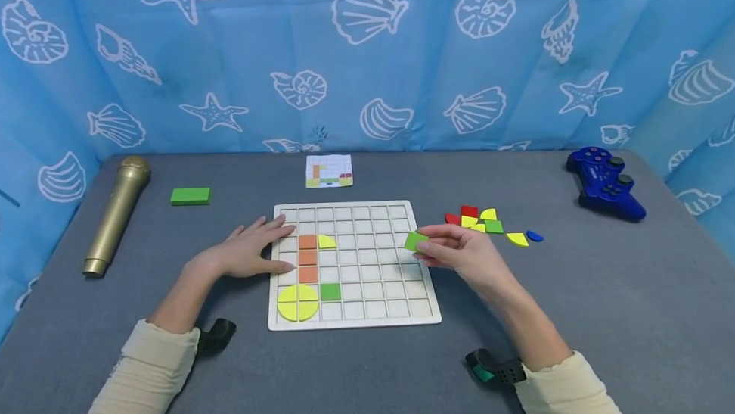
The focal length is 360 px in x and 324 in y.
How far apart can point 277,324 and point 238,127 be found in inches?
14.85

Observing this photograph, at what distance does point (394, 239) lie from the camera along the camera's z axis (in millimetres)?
553

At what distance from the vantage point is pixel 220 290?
47.5cm

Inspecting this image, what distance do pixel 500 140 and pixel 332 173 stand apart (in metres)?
0.316

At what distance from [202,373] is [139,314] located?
0.128 m

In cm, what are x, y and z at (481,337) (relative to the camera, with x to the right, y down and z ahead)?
(13.9, 17.9, 46.1)

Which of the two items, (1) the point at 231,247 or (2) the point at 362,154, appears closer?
(1) the point at 231,247

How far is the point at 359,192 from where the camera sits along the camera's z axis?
0.612 metres

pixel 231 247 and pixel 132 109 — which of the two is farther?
pixel 132 109

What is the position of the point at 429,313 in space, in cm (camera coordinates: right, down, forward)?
(8.0, 15.3, 47.9)

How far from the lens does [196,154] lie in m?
0.667

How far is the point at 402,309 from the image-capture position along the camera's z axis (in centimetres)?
48.0

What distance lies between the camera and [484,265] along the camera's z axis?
41.8 cm

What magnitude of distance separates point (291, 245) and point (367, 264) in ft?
0.382

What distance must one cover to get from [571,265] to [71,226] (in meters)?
0.766

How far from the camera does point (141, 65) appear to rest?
50.0cm

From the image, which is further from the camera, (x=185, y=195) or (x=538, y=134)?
(x=538, y=134)

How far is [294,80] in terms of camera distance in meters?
0.541

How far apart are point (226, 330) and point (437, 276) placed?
0.291 meters

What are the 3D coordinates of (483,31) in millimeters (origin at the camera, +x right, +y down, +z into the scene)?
(157, -266, 509)

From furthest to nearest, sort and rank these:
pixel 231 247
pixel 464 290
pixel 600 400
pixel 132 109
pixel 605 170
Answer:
pixel 605 170 → pixel 132 109 → pixel 464 290 → pixel 231 247 → pixel 600 400

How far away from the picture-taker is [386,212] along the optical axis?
0.587 meters

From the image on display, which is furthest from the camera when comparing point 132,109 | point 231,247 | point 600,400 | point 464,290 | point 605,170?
point 605,170
